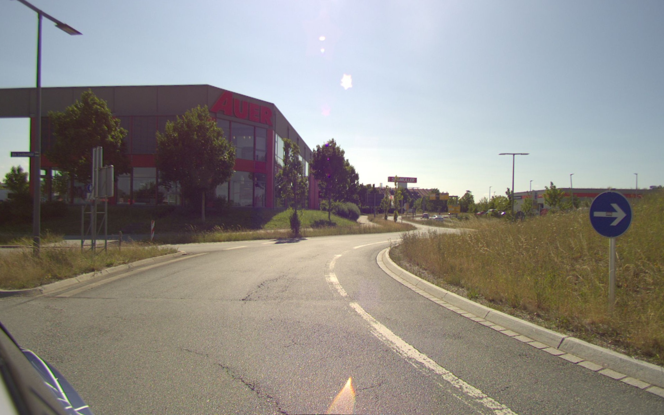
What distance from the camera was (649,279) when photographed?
5.31 meters

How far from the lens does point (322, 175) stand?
33078 mm

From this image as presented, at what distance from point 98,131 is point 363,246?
20313mm

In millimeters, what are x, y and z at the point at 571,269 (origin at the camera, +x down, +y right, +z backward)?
(1184, 4703, -6620)

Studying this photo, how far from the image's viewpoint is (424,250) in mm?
9471

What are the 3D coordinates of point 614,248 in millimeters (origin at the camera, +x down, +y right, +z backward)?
(814, 5749, -6895)

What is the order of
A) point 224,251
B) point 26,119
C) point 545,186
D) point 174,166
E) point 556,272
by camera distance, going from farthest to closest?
point 545,186 > point 26,119 > point 174,166 > point 224,251 > point 556,272

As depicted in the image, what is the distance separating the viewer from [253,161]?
34303 mm

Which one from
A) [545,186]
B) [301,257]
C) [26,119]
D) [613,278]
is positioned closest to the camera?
[613,278]

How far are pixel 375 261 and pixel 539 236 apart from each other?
518 cm

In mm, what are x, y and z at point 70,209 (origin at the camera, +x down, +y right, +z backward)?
(281, -20748, -27914)

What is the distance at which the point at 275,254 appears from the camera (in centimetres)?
1225

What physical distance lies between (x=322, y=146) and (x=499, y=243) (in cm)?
2609

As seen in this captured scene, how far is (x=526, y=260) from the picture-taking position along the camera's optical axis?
24.3 feet

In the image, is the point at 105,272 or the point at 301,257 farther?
the point at 301,257

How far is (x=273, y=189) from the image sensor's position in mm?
36498

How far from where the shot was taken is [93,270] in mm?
8369

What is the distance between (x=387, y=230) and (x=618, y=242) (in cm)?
2002

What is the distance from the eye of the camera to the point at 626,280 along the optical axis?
559cm

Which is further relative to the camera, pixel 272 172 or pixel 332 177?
pixel 272 172

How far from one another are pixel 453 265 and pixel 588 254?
2.66 m

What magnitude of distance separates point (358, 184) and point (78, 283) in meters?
49.3
